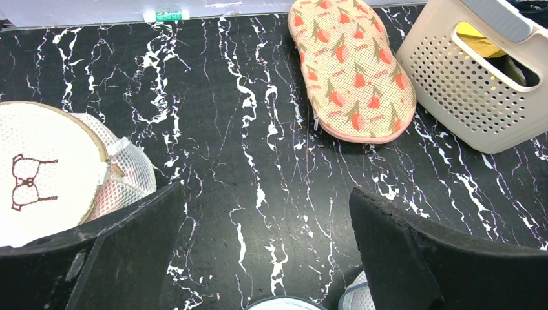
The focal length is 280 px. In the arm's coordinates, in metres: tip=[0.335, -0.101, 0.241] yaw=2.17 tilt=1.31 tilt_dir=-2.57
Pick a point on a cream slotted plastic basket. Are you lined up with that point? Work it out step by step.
Cream slotted plastic basket: pixel (492, 110)
Going straight down, the gripper lands at: (248, 248)
Gap right in the picture: about 0.322 m
Gap up in the picture: about 0.175 m
Picture right, in the arm's axes = (cos(yaw), sin(yaw)) = (cos(2.17), sin(2.17)) = (-0.564, 0.826)
Picture up, in the arm's axes = (-sin(yaw), cos(yaw)) = (-0.826, -0.564)
Move = gap right * picture right + gap up * picture up = 0.322 * (-0.564, 0.826) + 0.175 * (-0.826, -0.564) = (-0.326, 0.167) m
New position = tip + move = (0.335, -0.101) + (-0.326, 0.167) = (0.009, 0.066) m
Distance to move = sqrt((-0.326)^2 + 0.167^2) = 0.366 m
Lined up (within 0.02 m)? 0.366 >= 0.02, so no
